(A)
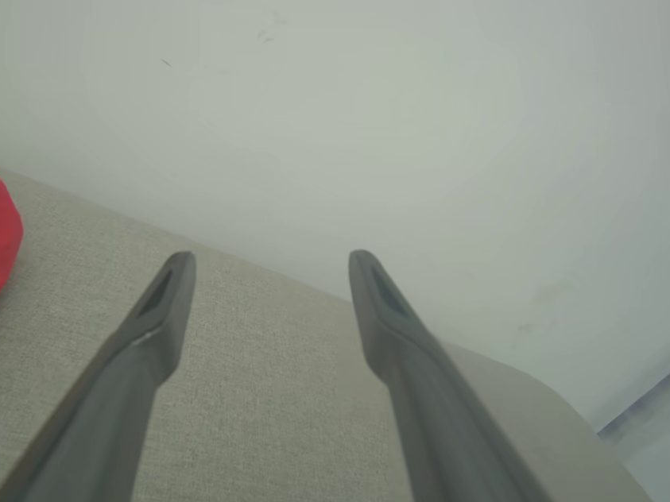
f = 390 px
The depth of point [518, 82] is 63.0 centimeters.
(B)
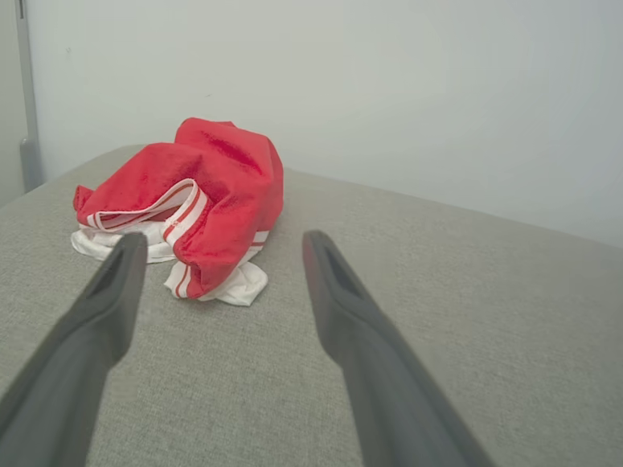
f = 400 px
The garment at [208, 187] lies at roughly 29.6 centimeters from the camera.
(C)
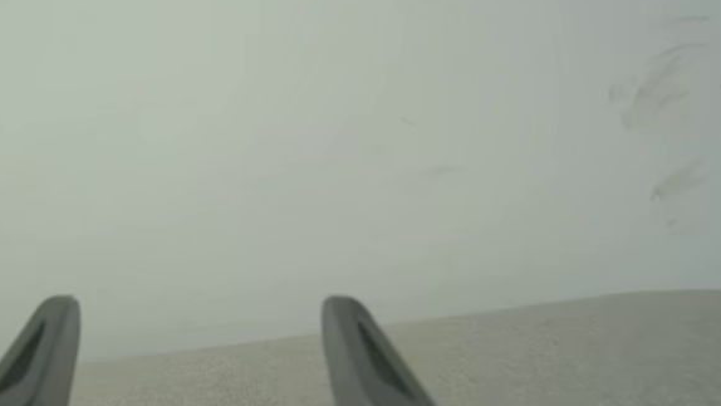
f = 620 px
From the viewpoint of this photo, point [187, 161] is 57.5 centimeters away.
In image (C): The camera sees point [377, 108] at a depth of 58.9 centimeters.
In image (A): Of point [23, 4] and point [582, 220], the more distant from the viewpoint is point [582, 220].
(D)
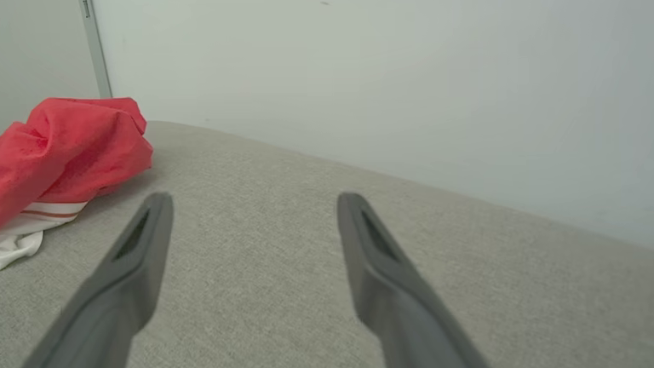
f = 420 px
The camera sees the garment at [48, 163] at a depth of 30.7 centimeters.
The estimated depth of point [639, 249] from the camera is 38.1 centimeters.
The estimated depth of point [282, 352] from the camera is 24.1 centimeters.
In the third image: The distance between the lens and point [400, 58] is 58.1 centimeters.
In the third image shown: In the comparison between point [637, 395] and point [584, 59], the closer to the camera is point [637, 395].
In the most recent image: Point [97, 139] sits 35.3 centimeters from the camera.
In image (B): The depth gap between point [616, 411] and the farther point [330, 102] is 40.0 centimeters.
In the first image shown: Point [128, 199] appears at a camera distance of 57.1 centimeters.
